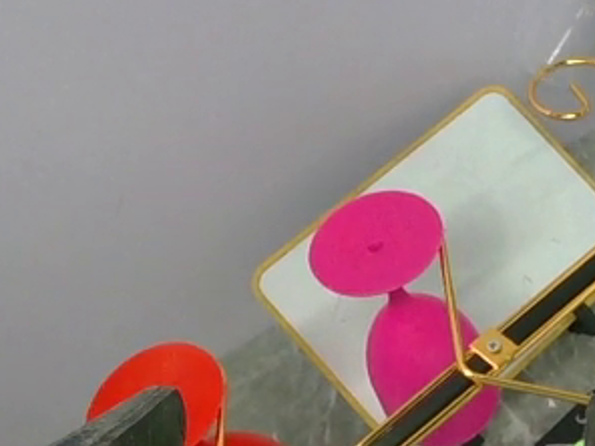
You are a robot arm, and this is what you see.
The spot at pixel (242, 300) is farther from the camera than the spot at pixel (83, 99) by 169 mm.
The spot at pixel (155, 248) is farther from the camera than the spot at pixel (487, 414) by 213 mm.
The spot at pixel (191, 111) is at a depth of 656 mm.
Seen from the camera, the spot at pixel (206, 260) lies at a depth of 743 mm.
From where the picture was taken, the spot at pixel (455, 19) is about 698 mm away.
